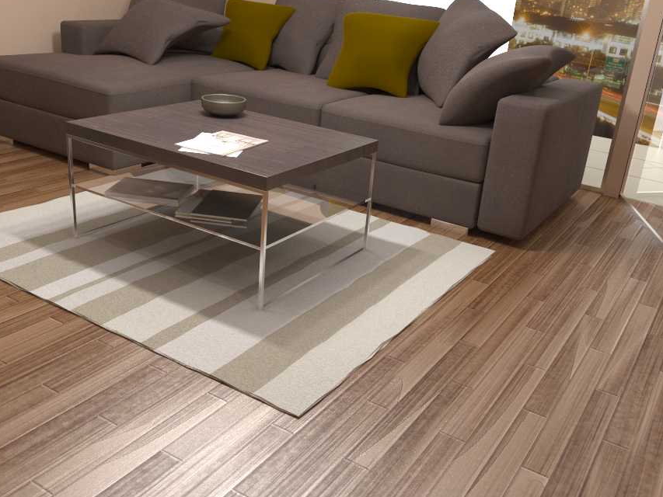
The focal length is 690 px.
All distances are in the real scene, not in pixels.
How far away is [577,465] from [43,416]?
5.16 ft

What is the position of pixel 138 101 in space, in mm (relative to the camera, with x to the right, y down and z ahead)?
(-1144, -875, 4098)

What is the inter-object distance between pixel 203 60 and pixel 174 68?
0.41m

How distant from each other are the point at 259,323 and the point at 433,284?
2.85 feet

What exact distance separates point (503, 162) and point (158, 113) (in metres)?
1.72

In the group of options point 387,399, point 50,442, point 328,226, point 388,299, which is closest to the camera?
point 50,442

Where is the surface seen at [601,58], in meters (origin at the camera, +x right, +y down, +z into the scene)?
(1.76, -1.24, 4.46)

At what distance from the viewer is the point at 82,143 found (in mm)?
4179

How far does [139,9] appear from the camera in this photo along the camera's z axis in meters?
4.76

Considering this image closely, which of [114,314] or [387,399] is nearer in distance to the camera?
[387,399]

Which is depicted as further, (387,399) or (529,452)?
(387,399)

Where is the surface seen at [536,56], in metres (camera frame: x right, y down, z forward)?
(1.05, -0.99, 3.51)

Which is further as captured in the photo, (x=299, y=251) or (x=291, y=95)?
(x=291, y=95)

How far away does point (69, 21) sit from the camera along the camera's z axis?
4.94 meters

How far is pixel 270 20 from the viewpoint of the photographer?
4954 millimetres

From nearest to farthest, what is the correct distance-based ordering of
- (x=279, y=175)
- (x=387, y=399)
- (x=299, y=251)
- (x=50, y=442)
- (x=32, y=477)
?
(x=32, y=477)
(x=50, y=442)
(x=387, y=399)
(x=279, y=175)
(x=299, y=251)

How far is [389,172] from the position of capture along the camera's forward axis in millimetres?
3836

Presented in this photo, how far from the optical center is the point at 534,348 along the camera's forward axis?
265 cm

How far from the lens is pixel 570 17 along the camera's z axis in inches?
177

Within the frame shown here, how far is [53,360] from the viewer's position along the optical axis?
7.59ft

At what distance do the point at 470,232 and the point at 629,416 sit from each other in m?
1.64

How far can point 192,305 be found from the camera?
2.73 meters

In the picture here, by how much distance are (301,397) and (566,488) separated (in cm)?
83
